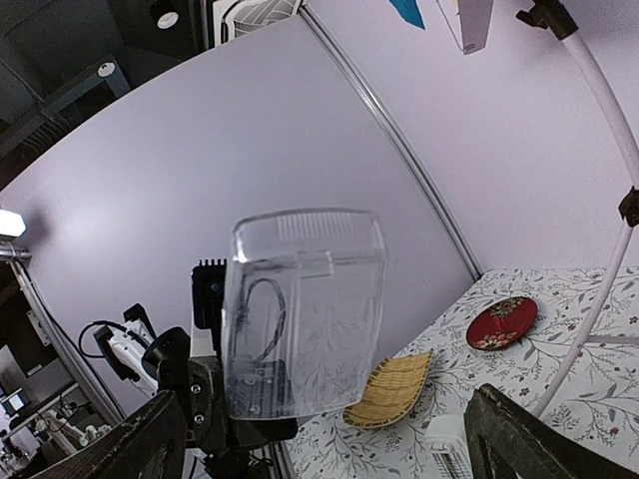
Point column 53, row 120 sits 205.4 cm from the camera.
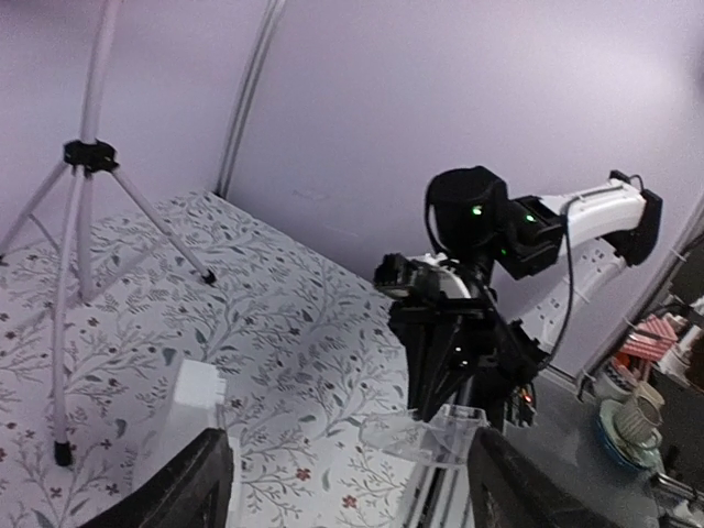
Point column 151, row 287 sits 54.6 cm from the camera.
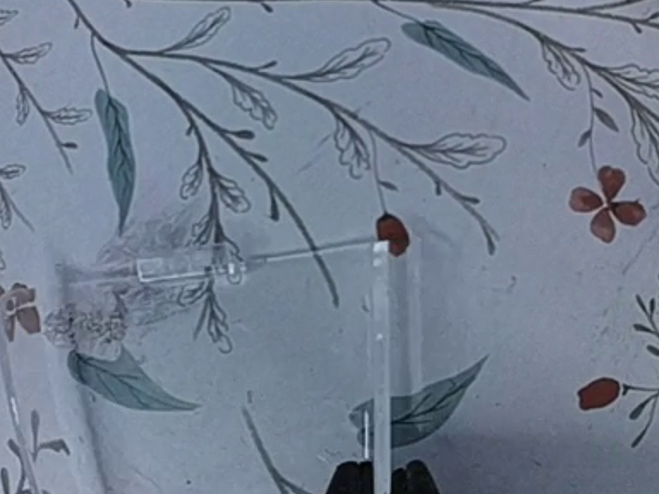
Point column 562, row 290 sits 10.2 cm from the camera.
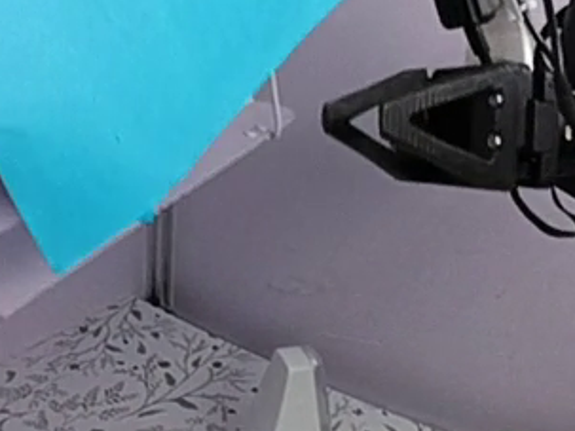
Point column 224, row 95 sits 17.3 cm from the camera.
